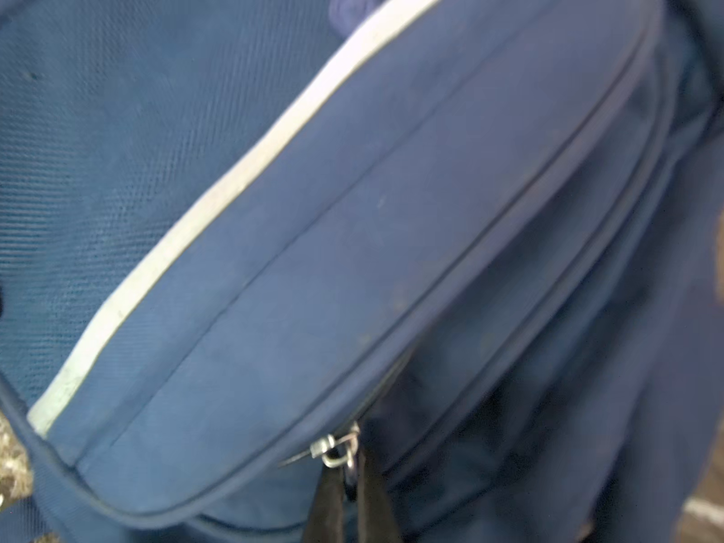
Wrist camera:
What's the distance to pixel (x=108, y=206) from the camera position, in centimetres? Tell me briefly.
Pixel (x=108, y=206) sits 8.4 cm from the camera.
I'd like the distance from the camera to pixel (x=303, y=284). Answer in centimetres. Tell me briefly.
From where the picture was taken, pixel (x=303, y=284) is about 7.4 cm away.
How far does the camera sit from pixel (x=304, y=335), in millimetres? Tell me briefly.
The distance from the camera to pixel (x=304, y=335) is 74 mm.
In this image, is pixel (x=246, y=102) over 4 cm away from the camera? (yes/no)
Yes
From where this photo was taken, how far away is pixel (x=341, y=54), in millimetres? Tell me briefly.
The range from the camera to pixel (x=341, y=54) is 75 mm.
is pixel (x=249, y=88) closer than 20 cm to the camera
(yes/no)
Yes
